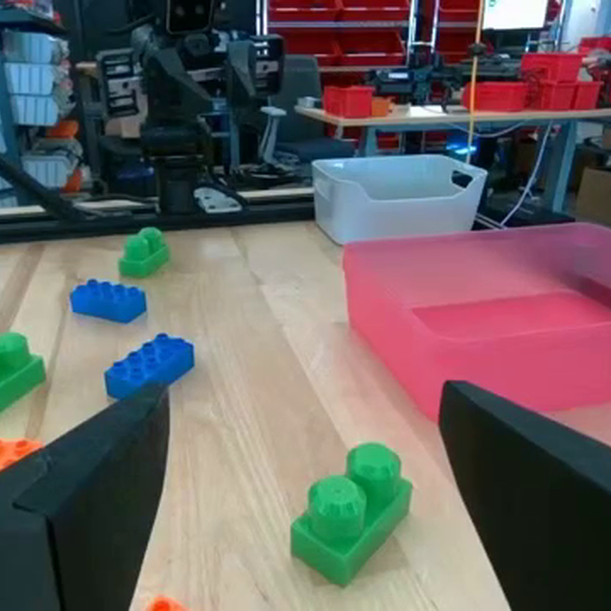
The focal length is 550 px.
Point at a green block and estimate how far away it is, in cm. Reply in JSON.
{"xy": [360, 501], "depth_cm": 23.9}
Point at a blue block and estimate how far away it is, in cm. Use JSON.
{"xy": [156, 364], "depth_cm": 37.7}
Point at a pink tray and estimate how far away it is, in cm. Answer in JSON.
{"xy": [560, 314], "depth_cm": 47.6}
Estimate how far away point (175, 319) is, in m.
0.482
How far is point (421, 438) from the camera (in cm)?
33.1
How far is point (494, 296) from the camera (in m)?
0.501
